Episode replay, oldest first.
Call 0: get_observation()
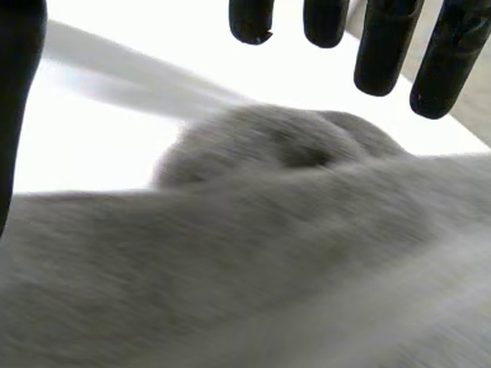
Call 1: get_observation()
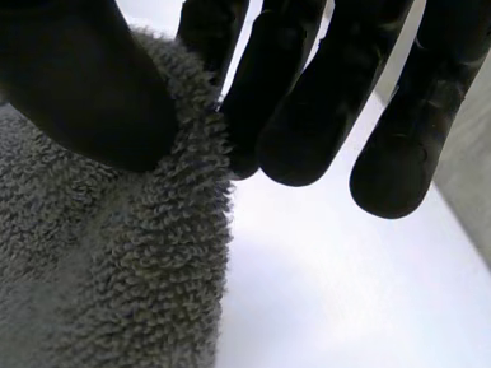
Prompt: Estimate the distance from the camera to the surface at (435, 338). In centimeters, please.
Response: 53.4 cm

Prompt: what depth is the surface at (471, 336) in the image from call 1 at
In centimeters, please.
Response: 55.6 cm

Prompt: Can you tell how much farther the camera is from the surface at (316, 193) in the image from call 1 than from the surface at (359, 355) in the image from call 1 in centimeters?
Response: 8.2 cm

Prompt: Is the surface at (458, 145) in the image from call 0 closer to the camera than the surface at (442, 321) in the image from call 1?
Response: no

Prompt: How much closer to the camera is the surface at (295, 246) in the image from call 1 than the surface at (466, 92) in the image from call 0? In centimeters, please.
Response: 22.6 cm

